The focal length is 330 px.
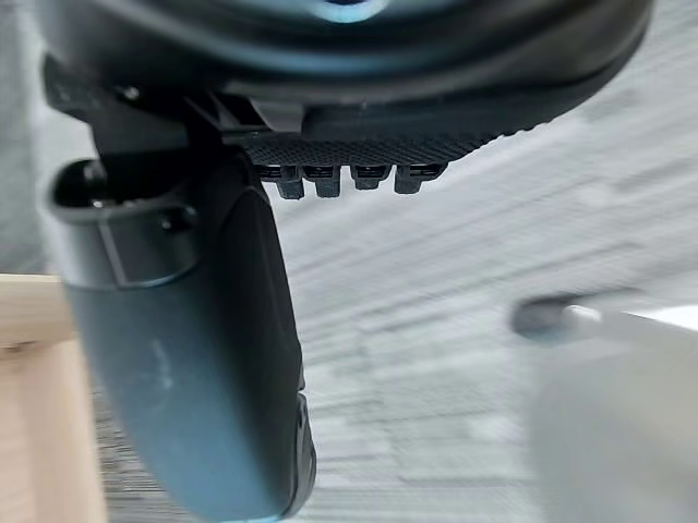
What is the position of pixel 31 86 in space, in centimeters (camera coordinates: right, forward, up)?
(-115.6, 114.1, 63.9)

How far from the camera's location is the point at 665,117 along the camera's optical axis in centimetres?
44.8

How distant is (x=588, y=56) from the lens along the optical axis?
0.048m

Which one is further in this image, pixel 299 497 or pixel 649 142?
pixel 649 142

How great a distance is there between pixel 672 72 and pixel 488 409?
0.565 m

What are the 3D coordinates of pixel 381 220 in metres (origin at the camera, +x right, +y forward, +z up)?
(0.051, 0.642, 0.088)

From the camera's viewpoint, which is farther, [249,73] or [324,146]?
[324,146]

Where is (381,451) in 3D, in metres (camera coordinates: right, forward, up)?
(0.051, 0.641, -0.364)

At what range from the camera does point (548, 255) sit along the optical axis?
50.9 cm

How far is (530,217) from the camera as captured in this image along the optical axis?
521 millimetres

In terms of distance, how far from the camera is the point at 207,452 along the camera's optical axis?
0.202 feet

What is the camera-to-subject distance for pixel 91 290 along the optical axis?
4.7 centimetres

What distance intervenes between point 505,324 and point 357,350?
28.6 cm

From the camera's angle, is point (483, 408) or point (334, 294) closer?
point (483, 408)

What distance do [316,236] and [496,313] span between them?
38.9cm

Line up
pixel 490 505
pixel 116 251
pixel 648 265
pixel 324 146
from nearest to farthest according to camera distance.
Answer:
pixel 116 251, pixel 324 146, pixel 648 265, pixel 490 505

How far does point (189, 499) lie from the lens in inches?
2.60

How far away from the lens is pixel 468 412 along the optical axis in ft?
1.847

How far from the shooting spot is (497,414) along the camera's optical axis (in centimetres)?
54.0

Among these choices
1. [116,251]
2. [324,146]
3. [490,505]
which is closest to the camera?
[116,251]

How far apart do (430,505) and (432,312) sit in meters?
0.348

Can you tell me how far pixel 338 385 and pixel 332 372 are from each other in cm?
3.0
